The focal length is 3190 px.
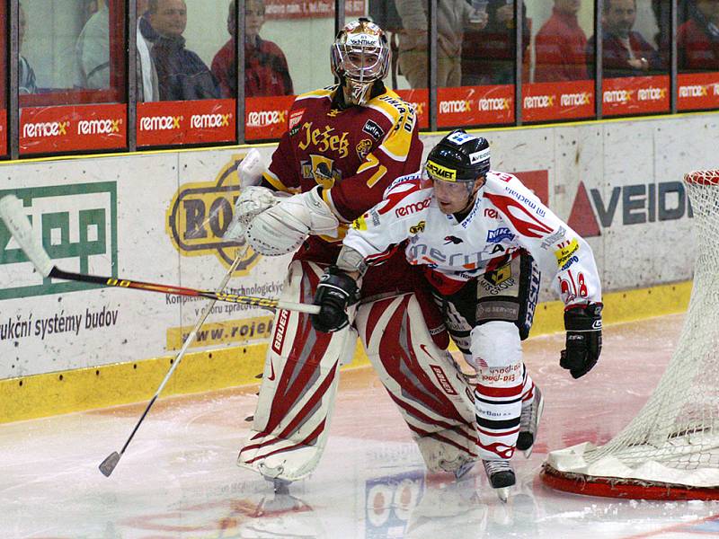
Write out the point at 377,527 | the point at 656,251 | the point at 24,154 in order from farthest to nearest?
1. the point at 656,251
2. the point at 24,154
3. the point at 377,527

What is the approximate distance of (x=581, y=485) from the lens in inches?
400

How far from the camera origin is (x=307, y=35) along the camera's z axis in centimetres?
1510

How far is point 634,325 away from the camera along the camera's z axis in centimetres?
1719

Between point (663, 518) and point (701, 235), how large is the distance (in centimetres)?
185

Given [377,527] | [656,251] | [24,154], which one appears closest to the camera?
[377,527]

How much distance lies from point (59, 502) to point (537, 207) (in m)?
1.85

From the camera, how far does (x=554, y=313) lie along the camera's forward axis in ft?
54.9

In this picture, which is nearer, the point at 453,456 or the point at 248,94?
the point at 453,456

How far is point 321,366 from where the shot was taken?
1030 centimetres

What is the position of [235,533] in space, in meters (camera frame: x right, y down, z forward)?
(-0.37, 0.78, 9.43)

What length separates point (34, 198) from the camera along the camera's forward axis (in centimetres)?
1259

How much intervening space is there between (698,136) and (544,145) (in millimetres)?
2006

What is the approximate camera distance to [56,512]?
997cm

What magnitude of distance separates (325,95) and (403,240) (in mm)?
774

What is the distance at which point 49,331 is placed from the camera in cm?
1273

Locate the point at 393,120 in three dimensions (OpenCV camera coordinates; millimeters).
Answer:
(108, -475, 10180)

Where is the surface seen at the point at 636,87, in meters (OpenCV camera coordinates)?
(1.58, -1.04, 18.20)

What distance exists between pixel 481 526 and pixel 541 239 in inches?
35.5

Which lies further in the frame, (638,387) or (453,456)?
(638,387)

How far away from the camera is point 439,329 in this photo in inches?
416

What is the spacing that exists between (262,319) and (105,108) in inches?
62.3

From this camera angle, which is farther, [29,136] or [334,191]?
[29,136]
